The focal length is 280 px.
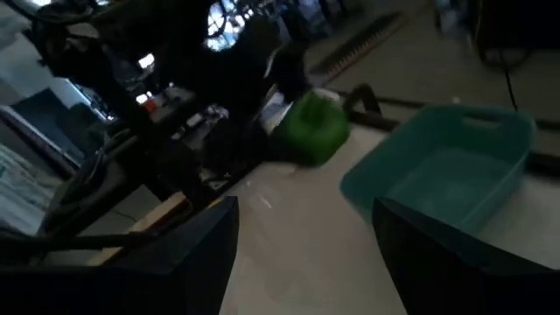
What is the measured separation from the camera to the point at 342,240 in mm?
405

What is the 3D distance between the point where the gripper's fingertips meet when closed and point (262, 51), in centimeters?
21.5

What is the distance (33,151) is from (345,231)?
468.6 centimetres

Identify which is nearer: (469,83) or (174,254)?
(174,254)

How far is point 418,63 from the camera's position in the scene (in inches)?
96.61

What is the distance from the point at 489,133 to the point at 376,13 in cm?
417.4

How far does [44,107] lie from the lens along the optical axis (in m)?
3.764

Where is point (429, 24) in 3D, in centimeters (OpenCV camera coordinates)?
(153.3, -141.9, 296.2)

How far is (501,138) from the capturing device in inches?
13.95

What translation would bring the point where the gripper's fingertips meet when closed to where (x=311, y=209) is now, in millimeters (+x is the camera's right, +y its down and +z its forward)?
(39, 66, 373)

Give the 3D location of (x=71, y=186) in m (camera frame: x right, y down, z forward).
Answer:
(-0.796, 0.103, 1.062)

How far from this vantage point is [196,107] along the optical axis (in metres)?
1.011

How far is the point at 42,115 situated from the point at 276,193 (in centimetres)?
457.7

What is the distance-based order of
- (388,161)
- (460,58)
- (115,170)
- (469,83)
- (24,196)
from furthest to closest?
(24,196)
(460,58)
(469,83)
(115,170)
(388,161)

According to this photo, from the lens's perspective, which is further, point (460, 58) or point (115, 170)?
point (460, 58)

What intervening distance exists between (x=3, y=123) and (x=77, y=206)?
3.974 m

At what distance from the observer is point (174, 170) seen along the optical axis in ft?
1.949

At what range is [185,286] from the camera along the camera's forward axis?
62 millimetres

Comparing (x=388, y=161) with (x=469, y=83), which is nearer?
(x=388, y=161)

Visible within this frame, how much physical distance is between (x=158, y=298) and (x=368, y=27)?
4.132m

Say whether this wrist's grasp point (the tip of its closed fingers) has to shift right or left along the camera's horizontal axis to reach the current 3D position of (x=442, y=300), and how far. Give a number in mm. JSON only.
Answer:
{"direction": "right", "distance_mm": 28}

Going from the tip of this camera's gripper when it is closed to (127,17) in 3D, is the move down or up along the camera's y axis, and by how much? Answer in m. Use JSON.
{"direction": "up", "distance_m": 0.158}

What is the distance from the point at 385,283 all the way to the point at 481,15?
7.500ft

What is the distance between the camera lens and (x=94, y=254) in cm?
72.5

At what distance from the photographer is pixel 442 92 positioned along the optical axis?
198.7cm

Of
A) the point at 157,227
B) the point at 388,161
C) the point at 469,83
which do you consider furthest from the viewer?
the point at 469,83

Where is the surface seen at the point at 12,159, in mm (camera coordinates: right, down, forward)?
(-3169, 2, 3312)
